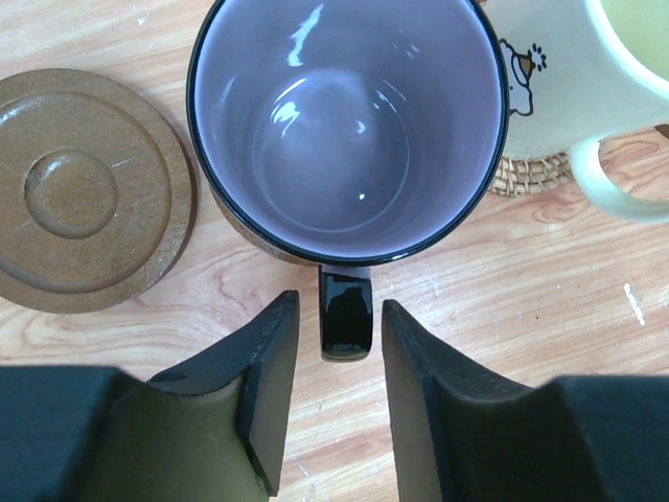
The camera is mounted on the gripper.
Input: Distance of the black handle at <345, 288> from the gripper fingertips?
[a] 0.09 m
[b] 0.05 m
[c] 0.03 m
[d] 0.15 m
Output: [c] 0.03 m
